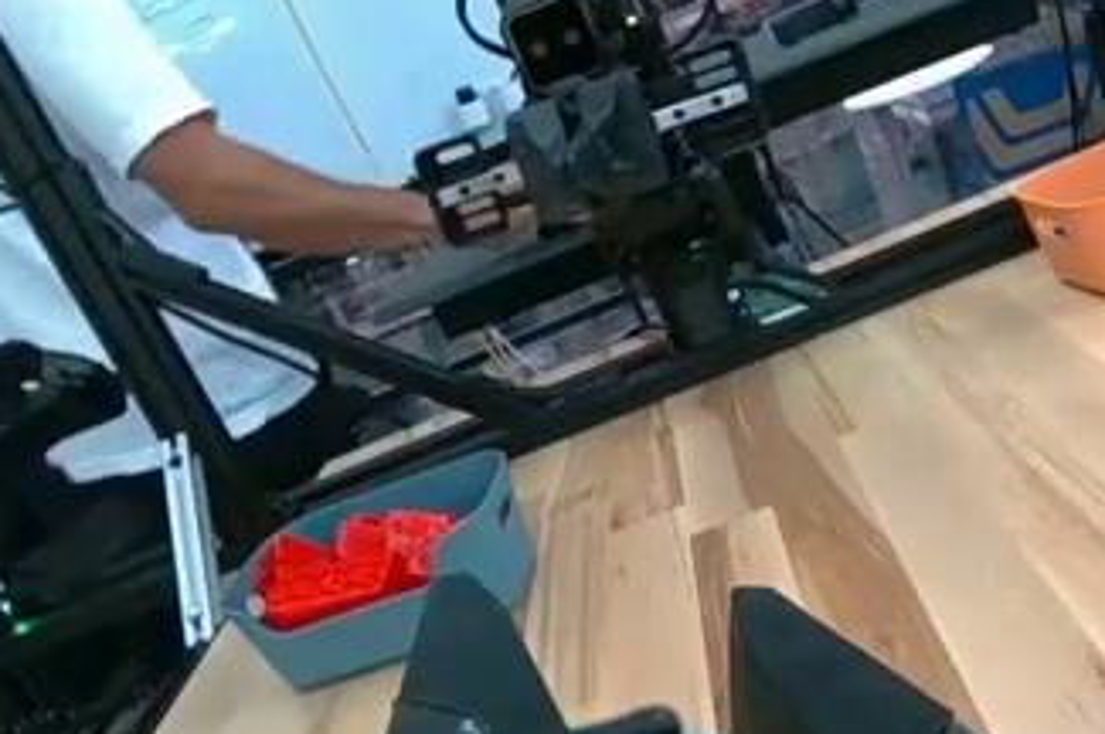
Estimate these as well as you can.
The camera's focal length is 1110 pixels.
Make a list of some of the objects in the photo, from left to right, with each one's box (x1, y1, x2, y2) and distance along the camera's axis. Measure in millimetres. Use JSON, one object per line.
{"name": "gray-blue plastic bin", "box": [224, 452, 537, 690], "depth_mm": 554}
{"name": "red plastic block", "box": [255, 534, 333, 598], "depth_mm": 610}
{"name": "red plastic block", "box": [265, 554, 411, 632], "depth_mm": 564}
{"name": "red plastic block", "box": [333, 517, 391, 557], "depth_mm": 597}
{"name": "red plastic block", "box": [388, 510, 459, 581], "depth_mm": 572}

